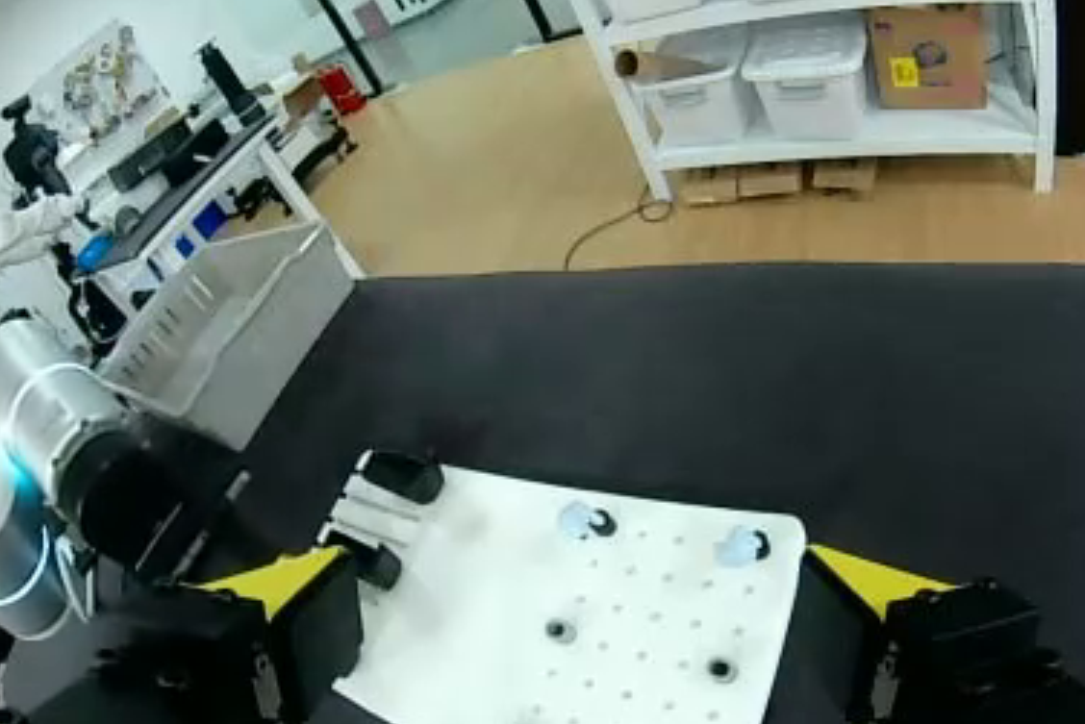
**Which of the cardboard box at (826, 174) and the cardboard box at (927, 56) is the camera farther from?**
The cardboard box at (826, 174)

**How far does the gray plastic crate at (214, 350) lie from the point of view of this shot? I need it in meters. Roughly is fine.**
0.66 metres

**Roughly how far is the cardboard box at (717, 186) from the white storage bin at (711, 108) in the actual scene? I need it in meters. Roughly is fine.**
0.25 metres

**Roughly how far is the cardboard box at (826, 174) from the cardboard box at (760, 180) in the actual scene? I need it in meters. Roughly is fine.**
0.19 metres

